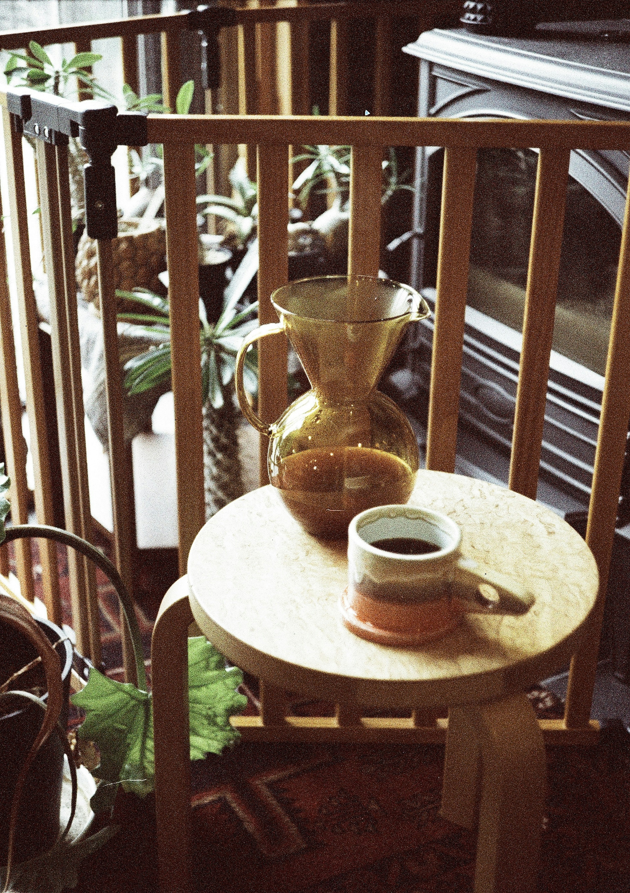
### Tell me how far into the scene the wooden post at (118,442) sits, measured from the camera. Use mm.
1494 mm

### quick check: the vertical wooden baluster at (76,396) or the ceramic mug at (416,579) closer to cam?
the ceramic mug

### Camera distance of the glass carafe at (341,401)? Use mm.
1241 mm

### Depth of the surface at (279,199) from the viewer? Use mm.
1427 mm

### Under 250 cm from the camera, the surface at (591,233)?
yes

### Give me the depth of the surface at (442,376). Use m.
1.484 m

